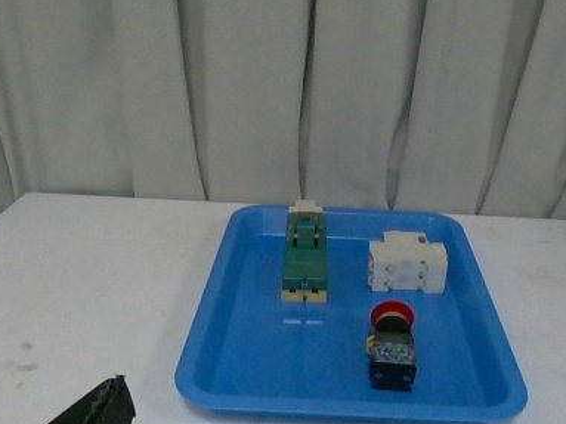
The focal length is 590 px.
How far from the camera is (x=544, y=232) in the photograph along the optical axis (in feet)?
2.345

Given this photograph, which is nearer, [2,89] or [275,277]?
[275,277]

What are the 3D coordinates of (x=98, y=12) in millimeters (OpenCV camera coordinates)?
(-194, -209, 647)

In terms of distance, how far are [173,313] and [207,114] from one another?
0.249 metres

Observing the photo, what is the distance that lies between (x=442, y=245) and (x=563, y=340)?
14.3 centimetres

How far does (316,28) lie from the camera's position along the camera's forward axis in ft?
2.063

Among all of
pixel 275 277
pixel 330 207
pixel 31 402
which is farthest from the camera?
pixel 330 207

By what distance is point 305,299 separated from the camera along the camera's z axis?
557mm

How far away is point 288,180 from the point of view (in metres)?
0.730

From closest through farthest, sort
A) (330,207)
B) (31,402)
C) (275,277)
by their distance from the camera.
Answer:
1. (31,402)
2. (275,277)
3. (330,207)

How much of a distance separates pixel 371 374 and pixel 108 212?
16.74 inches

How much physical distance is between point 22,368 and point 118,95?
13.25 inches

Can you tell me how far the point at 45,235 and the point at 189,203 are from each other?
17.6cm

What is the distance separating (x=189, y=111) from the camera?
2.282 feet

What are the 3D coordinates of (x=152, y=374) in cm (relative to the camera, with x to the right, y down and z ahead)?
(-10.6, 13.2, 47.5)

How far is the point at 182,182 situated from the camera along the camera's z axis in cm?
74.4

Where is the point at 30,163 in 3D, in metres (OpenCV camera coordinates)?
(-0.315, -0.060, 0.756)

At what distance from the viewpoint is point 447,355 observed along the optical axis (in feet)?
1.616

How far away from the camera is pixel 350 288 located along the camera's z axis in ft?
1.912

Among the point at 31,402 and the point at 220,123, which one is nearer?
the point at 31,402

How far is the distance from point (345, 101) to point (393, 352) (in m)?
0.319

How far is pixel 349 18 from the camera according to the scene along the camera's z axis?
621mm

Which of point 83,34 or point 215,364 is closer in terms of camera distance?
point 215,364
